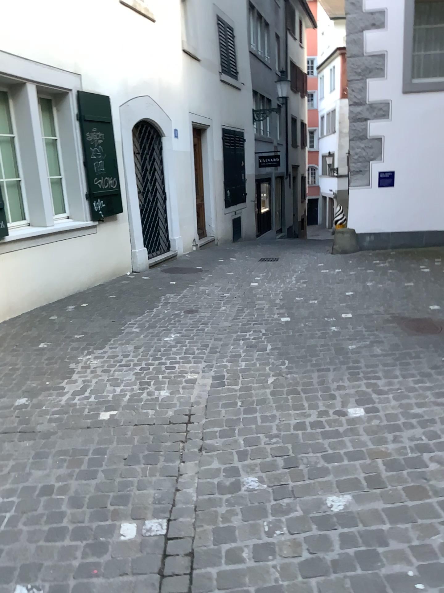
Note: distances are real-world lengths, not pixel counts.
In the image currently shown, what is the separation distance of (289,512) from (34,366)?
2591mm

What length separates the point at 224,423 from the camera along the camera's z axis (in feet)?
9.38

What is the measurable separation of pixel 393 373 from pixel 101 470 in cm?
194

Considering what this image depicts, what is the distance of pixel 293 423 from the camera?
2.76 metres

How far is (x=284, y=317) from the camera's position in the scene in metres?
4.84

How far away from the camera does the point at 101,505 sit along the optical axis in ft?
7.19

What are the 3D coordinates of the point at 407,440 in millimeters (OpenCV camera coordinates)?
(920, 742, 2443)

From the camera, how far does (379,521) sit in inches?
75.2

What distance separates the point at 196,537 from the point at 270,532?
0.96ft

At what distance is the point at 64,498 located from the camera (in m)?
2.24

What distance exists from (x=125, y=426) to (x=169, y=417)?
268 mm

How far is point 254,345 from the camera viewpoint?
4148mm

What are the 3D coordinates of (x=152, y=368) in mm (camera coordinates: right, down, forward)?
(-524, 600, 3787)

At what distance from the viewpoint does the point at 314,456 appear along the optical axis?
7.93ft

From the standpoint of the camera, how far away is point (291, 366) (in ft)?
11.8

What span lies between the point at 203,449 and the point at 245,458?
9.8 inches

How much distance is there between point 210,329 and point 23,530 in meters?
2.83

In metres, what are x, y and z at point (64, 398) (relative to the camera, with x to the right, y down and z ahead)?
(-1.04, 0.72, 3.30)
